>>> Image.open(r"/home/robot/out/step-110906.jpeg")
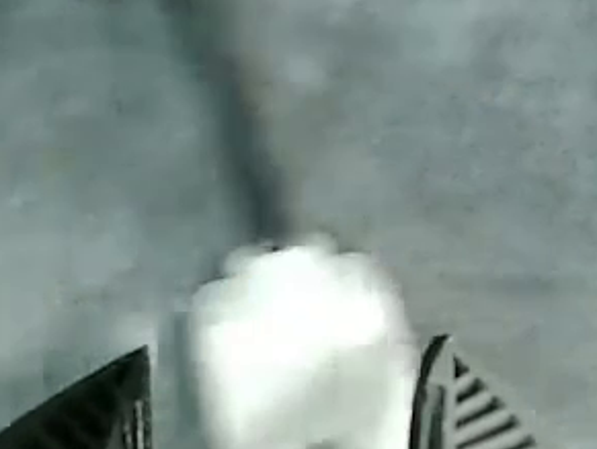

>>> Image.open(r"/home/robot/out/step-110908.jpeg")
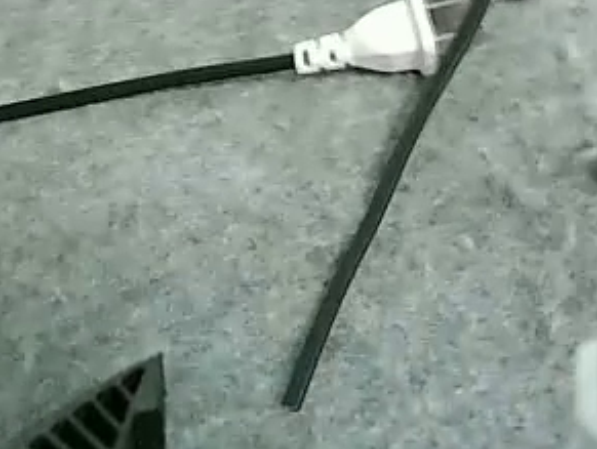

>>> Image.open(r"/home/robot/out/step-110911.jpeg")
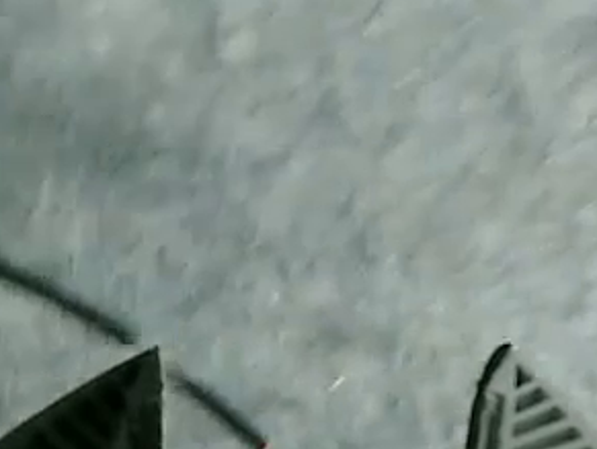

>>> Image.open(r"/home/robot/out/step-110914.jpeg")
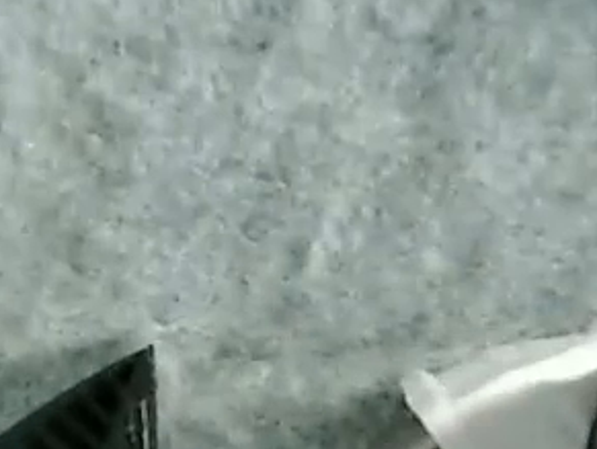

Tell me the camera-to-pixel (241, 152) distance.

11.3 cm

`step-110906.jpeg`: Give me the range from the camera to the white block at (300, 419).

13.7 cm

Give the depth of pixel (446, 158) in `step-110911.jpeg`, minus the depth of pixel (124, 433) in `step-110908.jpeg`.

7.1 cm

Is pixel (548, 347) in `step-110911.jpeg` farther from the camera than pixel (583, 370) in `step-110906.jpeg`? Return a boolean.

true

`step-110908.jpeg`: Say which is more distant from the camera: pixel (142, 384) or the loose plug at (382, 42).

the loose plug at (382, 42)

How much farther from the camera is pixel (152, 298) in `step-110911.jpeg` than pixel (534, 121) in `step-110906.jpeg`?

5.1 cm

